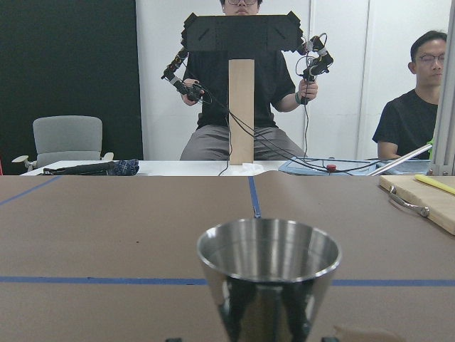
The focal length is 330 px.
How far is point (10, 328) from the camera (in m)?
0.245
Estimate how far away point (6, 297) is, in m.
0.282
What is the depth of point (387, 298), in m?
0.276
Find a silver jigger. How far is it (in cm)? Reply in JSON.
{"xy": [269, 267], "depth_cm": 13.5}
